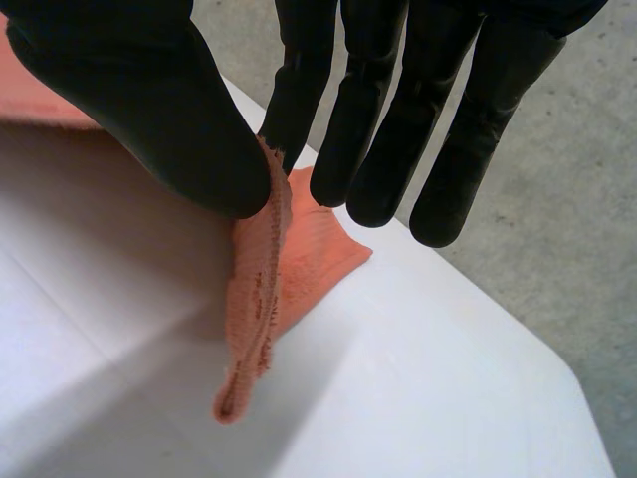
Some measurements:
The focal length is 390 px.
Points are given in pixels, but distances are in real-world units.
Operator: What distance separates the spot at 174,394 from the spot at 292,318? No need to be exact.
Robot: 115 millimeters.
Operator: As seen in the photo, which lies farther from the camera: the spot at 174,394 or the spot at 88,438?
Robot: The spot at 174,394.
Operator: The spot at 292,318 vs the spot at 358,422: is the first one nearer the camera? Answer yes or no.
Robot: No.
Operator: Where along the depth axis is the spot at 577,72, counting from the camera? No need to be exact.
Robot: 530 millimeters.
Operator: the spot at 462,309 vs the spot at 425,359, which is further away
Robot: The spot at 462,309.
